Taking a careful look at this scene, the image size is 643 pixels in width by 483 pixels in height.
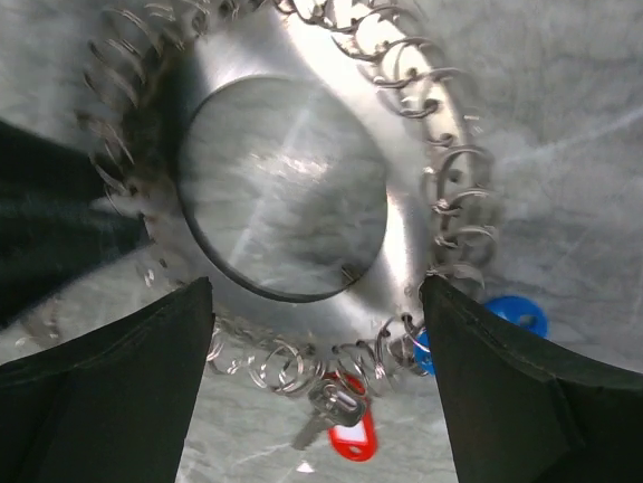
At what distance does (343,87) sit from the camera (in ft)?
0.465

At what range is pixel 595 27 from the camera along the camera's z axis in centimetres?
11.2

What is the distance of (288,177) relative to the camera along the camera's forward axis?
16.1 centimetres

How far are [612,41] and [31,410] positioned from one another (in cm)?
14.9

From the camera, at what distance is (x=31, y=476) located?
0.066 m

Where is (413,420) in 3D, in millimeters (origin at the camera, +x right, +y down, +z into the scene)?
(39, 76, 186)

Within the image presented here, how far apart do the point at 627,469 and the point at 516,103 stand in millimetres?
103

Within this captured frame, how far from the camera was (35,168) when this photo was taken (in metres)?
0.162

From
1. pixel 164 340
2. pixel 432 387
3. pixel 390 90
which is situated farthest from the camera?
pixel 432 387

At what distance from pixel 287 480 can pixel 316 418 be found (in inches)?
2.06

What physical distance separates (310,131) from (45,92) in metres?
0.121

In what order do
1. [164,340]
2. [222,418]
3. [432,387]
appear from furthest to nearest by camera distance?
[222,418]
[432,387]
[164,340]

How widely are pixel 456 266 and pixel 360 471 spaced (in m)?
0.119

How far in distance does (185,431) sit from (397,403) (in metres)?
0.094

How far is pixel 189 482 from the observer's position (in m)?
0.265

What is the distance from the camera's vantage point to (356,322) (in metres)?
0.176

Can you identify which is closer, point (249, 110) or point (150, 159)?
point (249, 110)

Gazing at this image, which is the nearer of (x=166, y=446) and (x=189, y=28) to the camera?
(x=166, y=446)

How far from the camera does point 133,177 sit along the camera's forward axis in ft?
0.614

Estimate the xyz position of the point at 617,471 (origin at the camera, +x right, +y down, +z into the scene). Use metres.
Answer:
(0.037, 0.028, 0.053)

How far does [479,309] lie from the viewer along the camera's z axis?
0.364 feet

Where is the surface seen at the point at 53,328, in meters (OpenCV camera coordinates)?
(-0.152, 0.049, 0.251)

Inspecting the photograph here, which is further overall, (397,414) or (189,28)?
(397,414)
